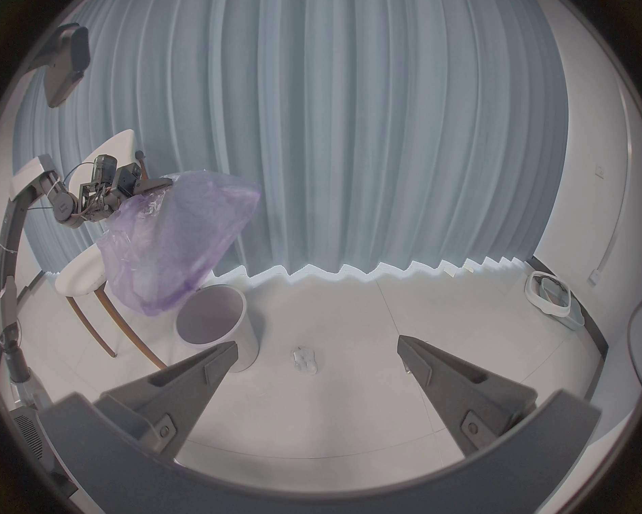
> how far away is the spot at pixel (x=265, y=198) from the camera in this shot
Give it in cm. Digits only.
73
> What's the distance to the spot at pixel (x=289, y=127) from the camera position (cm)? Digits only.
53
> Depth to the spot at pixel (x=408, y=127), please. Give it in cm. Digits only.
54
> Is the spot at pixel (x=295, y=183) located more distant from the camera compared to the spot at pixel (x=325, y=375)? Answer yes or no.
Yes
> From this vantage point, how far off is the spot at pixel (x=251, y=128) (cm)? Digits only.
55
